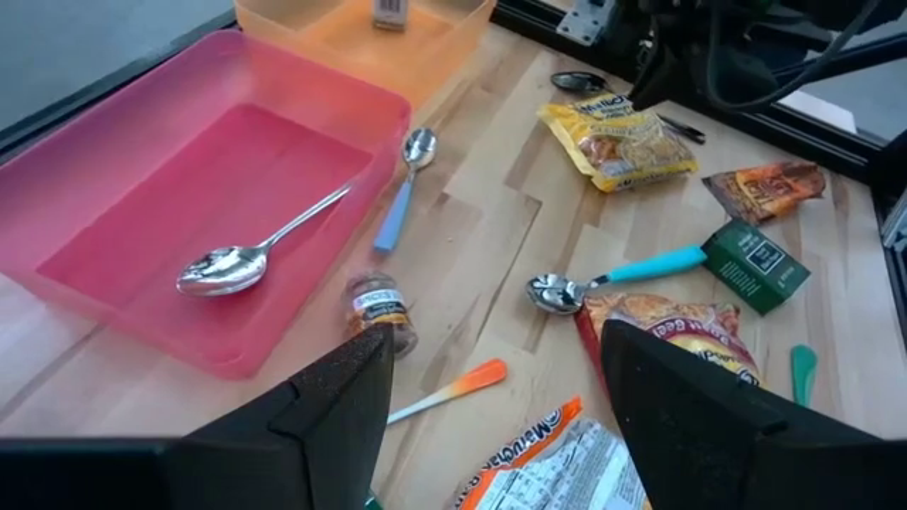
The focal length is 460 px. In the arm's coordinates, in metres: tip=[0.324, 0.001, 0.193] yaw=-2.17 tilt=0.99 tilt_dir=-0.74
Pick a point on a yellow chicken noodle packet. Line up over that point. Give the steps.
Yellow chicken noodle packet: at (625, 150)
Where the gripper would land: (405, 491)
Gap right in the image ≈ 0.195 m
Gap up in the image ≈ 0.306 m
Image right, in the arm's axes = (cos(yaw), sin(yaw)) = (cos(-2.17), sin(-2.17)) = (-0.564, -0.826)
Image up, in the arm's axes = (-sin(yaw), cos(yaw)) = (0.826, -0.564)
Move = gap right × image right + gap up × image up = 0.195 × (-0.564, -0.826) + 0.306 × (0.826, -0.564) = (0.143, -0.334) m
New position = tip + move = (0.324, 0.001) + (0.143, -0.334) = (0.467, -0.333) m
Length of the move = √(0.143² + (-0.334)²) = 0.363 m
Lined up before the move (within 0.02 m)? 0.363 ≥ 0.02, so no
